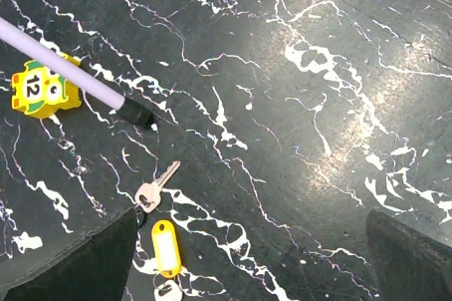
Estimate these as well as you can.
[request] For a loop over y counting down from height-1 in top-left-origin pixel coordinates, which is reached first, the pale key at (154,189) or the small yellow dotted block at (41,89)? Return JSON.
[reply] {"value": "the pale key"}
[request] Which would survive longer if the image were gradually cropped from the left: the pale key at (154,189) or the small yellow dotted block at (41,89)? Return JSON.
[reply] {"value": "the pale key"}
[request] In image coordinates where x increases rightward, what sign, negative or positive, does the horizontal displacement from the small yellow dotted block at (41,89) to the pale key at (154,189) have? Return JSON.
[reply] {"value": "positive"}
